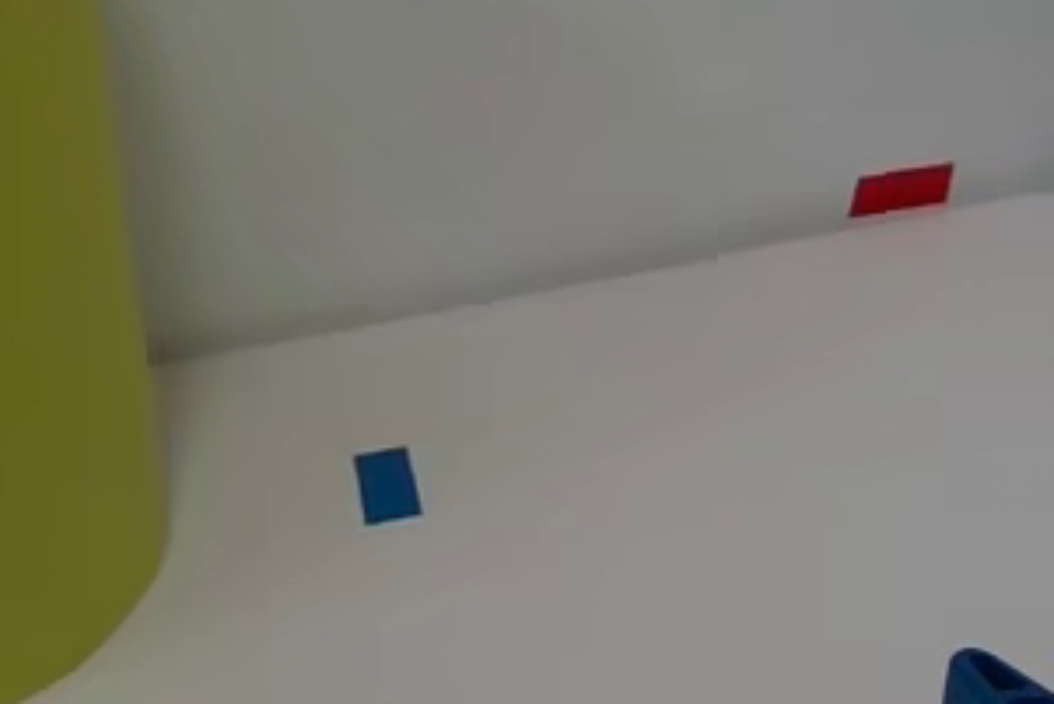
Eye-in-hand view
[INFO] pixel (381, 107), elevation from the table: 9.2 cm
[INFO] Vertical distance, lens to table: 28.7 cm
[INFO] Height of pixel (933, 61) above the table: 7.0 cm
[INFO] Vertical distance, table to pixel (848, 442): 0.0 cm
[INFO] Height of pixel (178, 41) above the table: 13.0 cm
